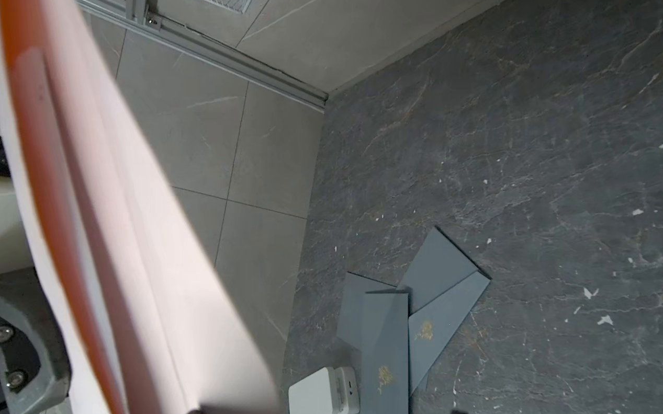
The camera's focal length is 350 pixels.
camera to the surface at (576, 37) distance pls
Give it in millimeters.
Around 376 mm.

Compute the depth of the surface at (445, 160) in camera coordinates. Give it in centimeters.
Somewhere near 49.4 cm.

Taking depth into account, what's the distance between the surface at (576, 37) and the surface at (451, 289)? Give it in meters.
Around 0.289 m, point to point.

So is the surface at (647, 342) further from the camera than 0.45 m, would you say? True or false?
False.

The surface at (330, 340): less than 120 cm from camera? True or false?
True.

